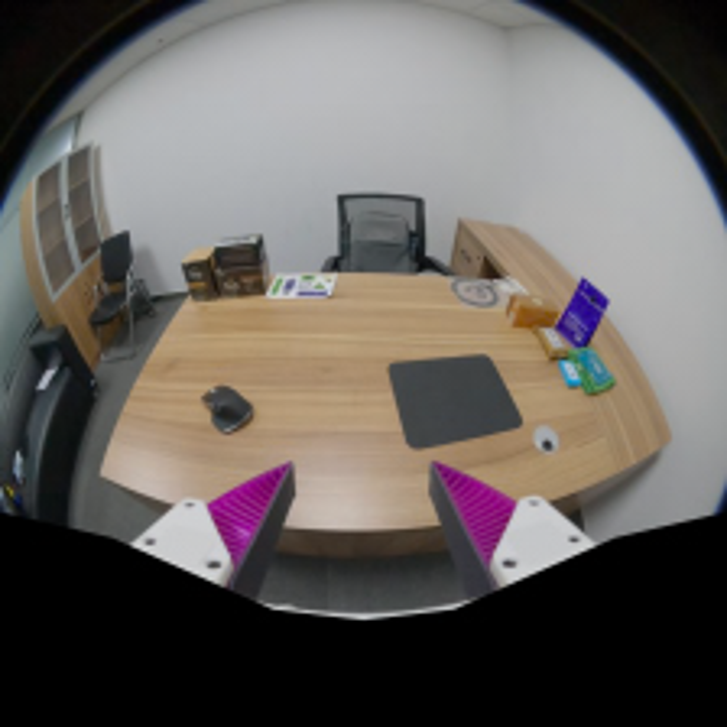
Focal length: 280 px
**Locate the wooden table with one point.**
[326, 352]

**Is the black office chair at [384, 235] in excess of 49 centimeters from the lens? Reply YES or NO.**
YES.

**Where in the image do you see the dark grey mouse mat, and how far from the camera (in cm)?**
[455, 397], 55.7 centimeters

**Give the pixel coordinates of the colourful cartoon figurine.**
This image doesn't seem to have a colourful cartoon figurine in it.

**Is there a dark computer mouse in this image? Reply YES or NO.**
YES.

